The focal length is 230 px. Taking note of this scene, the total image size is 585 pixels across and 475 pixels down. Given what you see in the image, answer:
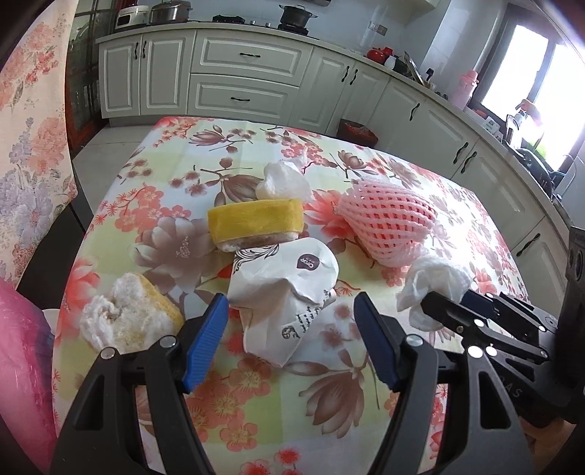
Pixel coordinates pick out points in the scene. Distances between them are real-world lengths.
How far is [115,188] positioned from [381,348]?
0.868 feet

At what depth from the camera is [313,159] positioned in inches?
11.87

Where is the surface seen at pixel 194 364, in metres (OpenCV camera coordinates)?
(-0.036, 0.046, 0.069)

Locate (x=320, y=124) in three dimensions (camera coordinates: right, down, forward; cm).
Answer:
(21.2, -84.6, 148.5)

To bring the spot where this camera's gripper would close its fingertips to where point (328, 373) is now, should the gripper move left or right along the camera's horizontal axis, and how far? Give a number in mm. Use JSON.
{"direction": "right", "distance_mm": 27}

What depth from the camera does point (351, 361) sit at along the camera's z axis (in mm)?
150

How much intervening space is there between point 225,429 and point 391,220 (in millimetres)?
204

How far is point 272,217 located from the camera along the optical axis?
146 millimetres

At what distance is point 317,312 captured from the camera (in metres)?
0.123

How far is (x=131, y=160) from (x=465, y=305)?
0.375m

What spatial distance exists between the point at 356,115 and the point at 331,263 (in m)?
1.663

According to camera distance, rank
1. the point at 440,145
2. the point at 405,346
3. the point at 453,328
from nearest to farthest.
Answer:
1. the point at 405,346
2. the point at 453,328
3. the point at 440,145

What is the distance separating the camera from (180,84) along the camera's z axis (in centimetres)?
108.3

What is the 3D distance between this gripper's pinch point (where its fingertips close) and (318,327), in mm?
49

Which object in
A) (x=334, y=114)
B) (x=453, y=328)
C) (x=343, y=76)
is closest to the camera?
(x=453, y=328)

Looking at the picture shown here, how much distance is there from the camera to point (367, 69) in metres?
1.132

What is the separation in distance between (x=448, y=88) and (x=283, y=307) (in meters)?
2.034

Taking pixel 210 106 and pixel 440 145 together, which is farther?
pixel 210 106

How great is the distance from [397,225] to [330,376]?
0.135 m

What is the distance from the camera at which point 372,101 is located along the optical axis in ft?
4.378

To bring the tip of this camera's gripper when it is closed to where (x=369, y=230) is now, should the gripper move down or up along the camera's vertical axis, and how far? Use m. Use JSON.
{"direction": "up", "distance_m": 0.044}

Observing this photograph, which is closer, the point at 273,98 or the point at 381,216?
the point at 381,216

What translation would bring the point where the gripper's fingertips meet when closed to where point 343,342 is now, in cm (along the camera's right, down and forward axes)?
(4.0, 4.3, 2.8)

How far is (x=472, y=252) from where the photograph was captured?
299 millimetres

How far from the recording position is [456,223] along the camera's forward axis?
0.334 metres

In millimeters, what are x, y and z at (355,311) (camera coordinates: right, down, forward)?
(36, 39, 117)

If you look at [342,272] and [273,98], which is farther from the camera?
[273,98]
